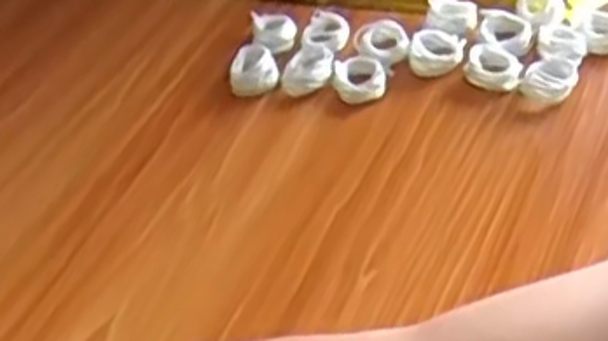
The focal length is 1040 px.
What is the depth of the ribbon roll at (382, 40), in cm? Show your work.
Edges: (354, 43), (410, 43)
True size ≈ 3.2 cm
Apparent size = 410 − 354 = 56 px
Distance from the camera = focal length × true size / apparent size = 1040 × 3.2 / 56 = 59.4 cm
